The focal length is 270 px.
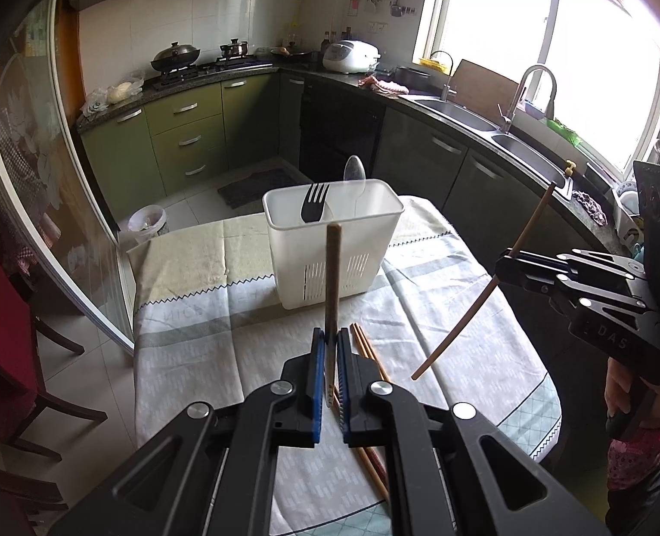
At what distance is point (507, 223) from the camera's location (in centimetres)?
78.1

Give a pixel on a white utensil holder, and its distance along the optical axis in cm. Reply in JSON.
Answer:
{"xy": [299, 252], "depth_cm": 26.9}

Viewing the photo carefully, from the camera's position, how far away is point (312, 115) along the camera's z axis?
1.325 m

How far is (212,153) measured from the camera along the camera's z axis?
58.87 inches

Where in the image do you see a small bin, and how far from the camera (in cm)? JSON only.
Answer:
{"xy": [147, 220], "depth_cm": 126.1}

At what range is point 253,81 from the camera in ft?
4.207

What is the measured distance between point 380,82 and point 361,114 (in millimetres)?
183

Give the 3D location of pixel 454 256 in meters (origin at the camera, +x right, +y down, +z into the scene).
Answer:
(0.235, -0.023, 0.463)

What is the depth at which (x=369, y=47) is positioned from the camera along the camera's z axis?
1136mm

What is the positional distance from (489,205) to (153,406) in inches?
41.60

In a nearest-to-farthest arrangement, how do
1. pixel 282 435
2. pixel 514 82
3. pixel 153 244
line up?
pixel 282 435
pixel 153 244
pixel 514 82

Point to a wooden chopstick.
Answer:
(333, 274)

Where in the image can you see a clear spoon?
[355,175]

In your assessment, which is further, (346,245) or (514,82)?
(514,82)

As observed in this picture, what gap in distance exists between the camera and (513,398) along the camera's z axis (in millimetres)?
293

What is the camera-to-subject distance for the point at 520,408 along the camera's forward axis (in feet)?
0.923

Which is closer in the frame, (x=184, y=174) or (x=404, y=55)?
(x=404, y=55)

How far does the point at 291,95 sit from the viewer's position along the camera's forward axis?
4.503 ft

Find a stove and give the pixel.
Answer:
[194, 63]

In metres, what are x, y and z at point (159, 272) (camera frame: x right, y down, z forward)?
(-0.281, 0.006, 0.373)

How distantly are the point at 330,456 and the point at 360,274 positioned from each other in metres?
0.231

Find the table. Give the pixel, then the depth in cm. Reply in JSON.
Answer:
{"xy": [194, 334], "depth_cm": 31.9}

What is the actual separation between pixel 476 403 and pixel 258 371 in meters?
0.296
